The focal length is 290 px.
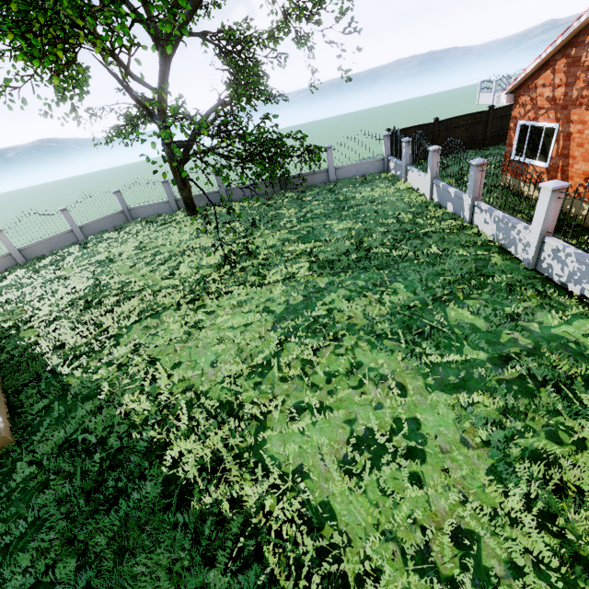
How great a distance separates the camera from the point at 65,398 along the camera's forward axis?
25.4 ft

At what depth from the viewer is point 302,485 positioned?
15.8 feet

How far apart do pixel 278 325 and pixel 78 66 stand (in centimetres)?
886

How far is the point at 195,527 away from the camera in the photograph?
4.80 m

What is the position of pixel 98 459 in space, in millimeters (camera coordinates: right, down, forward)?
(-3959, 3328, 5934)

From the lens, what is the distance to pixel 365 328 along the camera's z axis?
766 centimetres

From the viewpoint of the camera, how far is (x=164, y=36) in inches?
573

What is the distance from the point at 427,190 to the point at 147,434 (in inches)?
570

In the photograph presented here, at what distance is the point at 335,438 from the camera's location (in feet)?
18.4

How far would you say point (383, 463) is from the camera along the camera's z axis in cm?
508

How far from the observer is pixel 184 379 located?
7.40 m

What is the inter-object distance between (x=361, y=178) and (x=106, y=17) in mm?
15077

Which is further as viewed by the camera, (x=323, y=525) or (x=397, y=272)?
(x=397, y=272)

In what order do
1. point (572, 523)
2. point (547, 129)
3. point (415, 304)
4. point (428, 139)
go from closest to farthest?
point (572, 523) < point (415, 304) < point (547, 129) < point (428, 139)

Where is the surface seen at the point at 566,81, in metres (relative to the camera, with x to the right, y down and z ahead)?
(8.61, -6.75, 9.33)

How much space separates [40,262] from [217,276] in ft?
44.5

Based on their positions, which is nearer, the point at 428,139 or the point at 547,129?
the point at 547,129

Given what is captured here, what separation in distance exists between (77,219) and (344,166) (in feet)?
82.1

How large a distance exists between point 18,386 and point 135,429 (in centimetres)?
466

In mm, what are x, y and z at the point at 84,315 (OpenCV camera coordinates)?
(-7922, 780, 11094)

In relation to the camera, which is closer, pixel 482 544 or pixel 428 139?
pixel 482 544

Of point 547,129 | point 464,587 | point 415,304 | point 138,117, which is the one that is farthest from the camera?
point 138,117

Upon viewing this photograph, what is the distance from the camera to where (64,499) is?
552 cm
